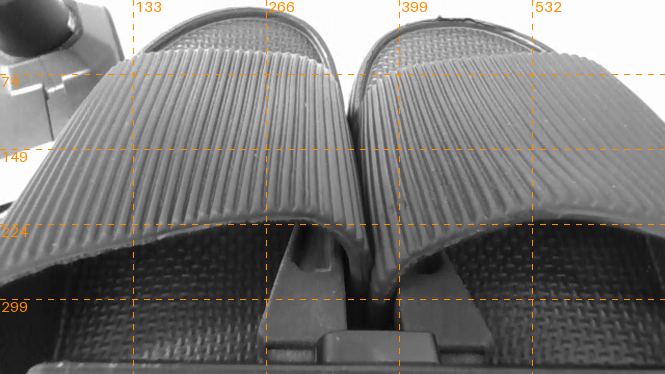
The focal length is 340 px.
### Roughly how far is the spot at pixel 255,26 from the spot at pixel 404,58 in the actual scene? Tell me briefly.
Best guess: 5.8 cm.

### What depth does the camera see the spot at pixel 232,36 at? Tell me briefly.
I'd say 12.5 cm.

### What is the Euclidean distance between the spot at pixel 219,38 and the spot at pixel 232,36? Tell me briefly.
Looks like 0.5 cm.

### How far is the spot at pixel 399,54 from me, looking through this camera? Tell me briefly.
12.9 cm from the camera.

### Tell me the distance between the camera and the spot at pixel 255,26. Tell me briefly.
12.8 cm or so.

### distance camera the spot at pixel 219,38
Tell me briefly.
Depth: 12.4 cm.

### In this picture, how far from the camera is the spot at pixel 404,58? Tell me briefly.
It's roughly 12.6 cm from the lens.

